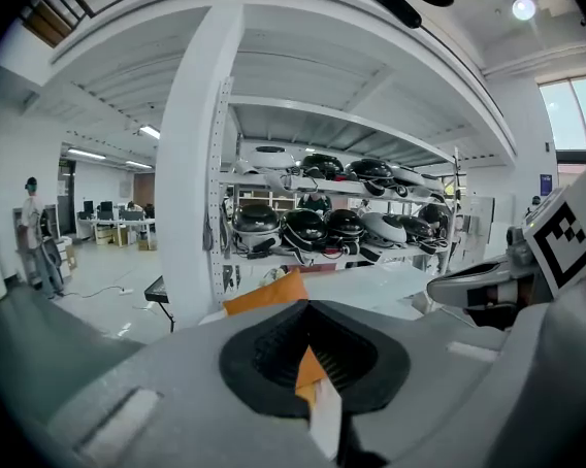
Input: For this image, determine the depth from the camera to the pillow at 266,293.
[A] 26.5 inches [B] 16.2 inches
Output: [A] 26.5 inches
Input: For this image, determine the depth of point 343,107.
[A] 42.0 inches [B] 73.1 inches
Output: [B] 73.1 inches
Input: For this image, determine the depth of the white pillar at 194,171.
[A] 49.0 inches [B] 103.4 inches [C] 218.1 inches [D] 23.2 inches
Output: [D] 23.2 inches
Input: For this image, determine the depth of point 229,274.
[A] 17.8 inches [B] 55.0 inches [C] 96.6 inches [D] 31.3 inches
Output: [B] 55.0 inches
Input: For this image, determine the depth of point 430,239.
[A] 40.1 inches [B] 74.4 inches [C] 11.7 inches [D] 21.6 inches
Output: [A] 40.1 inches
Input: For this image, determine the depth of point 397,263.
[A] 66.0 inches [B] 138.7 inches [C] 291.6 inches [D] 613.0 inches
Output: [A] 66.0 inches
